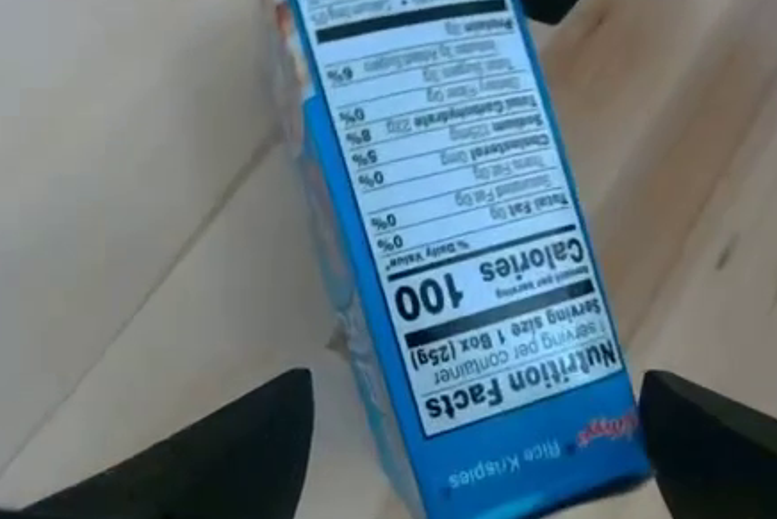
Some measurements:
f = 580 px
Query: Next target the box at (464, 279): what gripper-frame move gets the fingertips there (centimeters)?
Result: left 0.4 cm, up 2.7 cm, back 1.2 cm
